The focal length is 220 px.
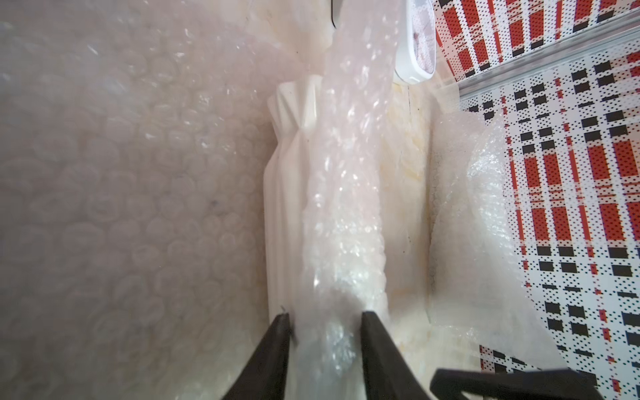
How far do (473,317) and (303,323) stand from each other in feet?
0.913

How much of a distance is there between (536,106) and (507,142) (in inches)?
3.72

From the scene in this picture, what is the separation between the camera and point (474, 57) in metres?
0.580

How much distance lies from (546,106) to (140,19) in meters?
0.763

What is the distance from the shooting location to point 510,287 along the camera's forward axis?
0.253m

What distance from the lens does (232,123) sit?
0.409ft

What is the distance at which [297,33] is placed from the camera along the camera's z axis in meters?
0.169

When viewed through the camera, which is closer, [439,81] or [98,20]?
[98,20]

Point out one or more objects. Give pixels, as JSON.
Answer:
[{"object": "white ribbed vase", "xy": [287, 194]}]

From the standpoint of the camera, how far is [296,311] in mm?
88

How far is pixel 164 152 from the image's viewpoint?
0.100 meters

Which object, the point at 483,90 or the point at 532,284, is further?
the point at 483,90

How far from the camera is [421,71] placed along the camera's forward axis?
26.8 cm

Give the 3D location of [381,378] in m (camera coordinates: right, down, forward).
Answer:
(0.017, 0.048, 0.063)

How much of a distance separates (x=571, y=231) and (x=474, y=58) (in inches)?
17.36

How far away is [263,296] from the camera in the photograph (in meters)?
0.128

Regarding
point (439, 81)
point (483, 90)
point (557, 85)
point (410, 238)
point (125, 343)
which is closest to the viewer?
point (125, 343)

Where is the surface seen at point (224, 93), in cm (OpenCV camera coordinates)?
(-5.3, -5.4, 12.3)
